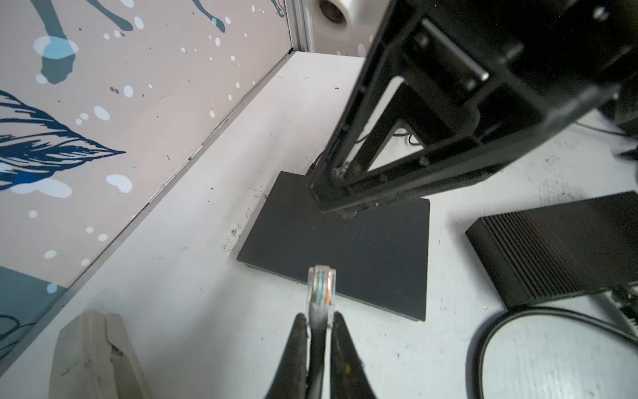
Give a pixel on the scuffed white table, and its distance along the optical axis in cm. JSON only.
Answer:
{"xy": [206, 276], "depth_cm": 22.1}

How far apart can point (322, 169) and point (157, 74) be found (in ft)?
1.045

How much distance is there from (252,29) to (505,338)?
53.1 centimetres

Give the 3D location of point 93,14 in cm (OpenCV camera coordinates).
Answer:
(-22.9, -17.2, 22.7)

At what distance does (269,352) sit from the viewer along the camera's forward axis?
17.9 centimetres

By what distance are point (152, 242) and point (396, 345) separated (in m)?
0.264

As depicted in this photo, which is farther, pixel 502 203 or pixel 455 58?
pixel 502 203

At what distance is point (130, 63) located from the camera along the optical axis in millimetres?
264

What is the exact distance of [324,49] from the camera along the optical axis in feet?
1.762

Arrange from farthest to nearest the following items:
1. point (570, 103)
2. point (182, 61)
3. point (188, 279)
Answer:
1. point (182, 61)
2. point (188, 279)
3. point (570, 103)

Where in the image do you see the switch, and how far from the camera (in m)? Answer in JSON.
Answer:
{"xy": [345, 249], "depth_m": 0.197}

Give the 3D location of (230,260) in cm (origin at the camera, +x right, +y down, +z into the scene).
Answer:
(-8.9, 6.2, 22.8)

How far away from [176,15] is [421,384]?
45.7 centimetres

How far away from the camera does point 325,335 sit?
0.306 ft

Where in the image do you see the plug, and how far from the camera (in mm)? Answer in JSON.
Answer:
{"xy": [321, 294], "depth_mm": 94}

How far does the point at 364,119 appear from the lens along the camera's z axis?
9.2cm

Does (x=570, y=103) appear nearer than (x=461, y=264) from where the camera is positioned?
Yes

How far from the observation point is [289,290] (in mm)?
206

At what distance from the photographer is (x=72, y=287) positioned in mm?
247

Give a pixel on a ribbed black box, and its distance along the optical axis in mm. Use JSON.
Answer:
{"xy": [552, 249], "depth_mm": 178}

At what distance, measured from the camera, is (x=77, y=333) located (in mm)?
167
